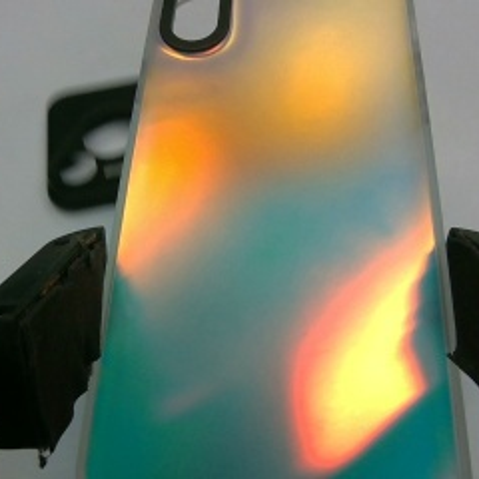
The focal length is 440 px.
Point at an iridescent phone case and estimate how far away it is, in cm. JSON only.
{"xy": [276, 374], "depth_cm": 8.5}
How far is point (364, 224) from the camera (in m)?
0.093
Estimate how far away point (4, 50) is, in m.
0.271
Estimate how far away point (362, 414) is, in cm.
8.1
